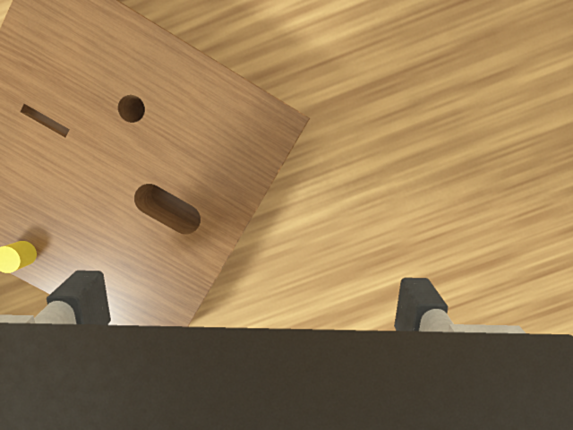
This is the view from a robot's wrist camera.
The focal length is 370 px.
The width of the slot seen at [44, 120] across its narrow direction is 0.4 centimeters.
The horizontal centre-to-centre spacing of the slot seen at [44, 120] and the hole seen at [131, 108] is 3.6 centimeters.
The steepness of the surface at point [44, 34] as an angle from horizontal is 0 degrees.
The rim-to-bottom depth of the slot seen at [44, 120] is 0.5 centimeters.
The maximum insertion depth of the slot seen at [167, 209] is 2.2 centimeters.
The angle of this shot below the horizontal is 81 degrees.
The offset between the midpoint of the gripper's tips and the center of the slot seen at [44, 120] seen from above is 10.9 centimeters.
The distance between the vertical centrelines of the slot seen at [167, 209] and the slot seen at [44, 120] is 6.1 centimeters.
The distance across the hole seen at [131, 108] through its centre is 1.1 centimeters.
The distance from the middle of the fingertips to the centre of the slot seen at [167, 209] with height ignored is 4.8 centimeters.
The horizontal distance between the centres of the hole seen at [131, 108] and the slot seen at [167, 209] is 4.4 centimeters.
